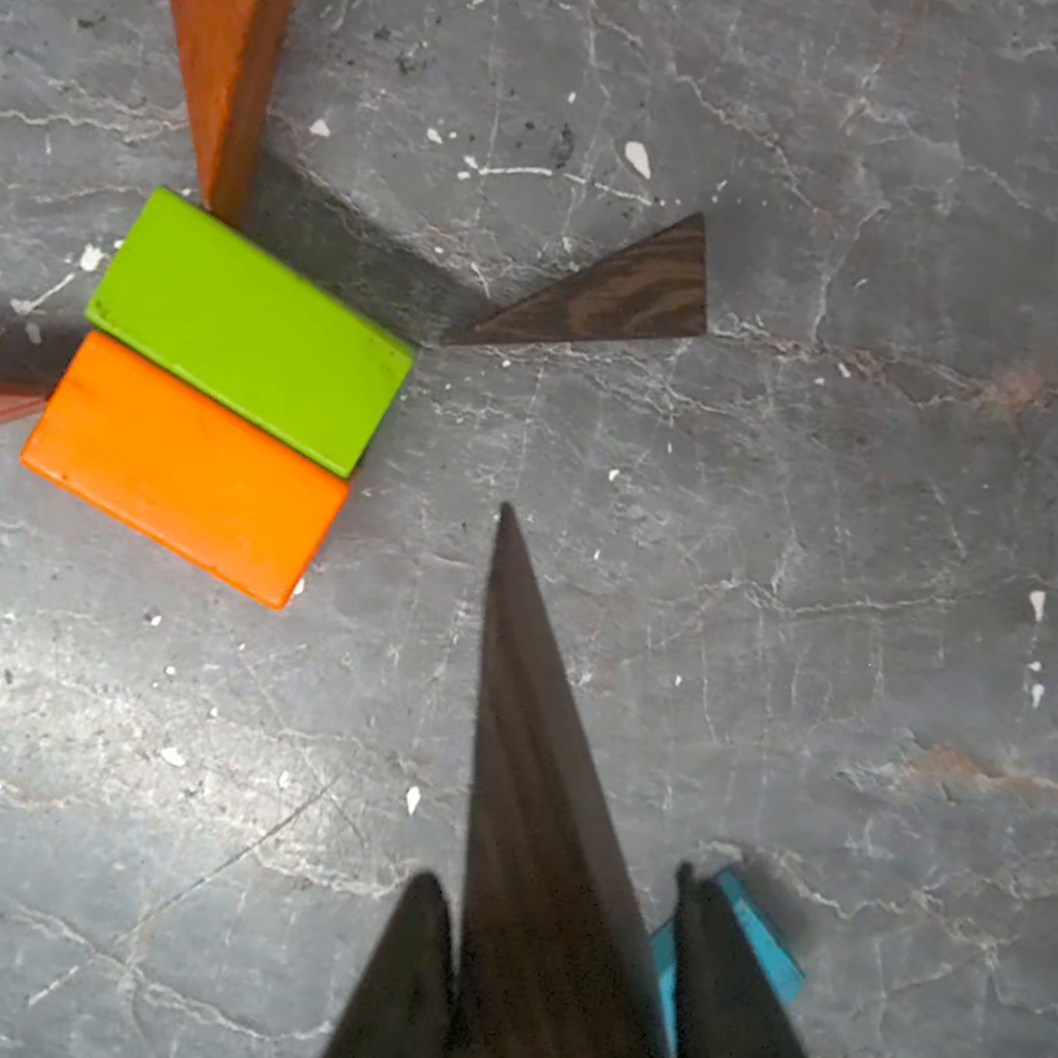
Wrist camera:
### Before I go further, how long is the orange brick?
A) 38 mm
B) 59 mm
B

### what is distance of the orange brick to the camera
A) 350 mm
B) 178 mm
B

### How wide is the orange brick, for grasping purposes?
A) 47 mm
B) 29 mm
B

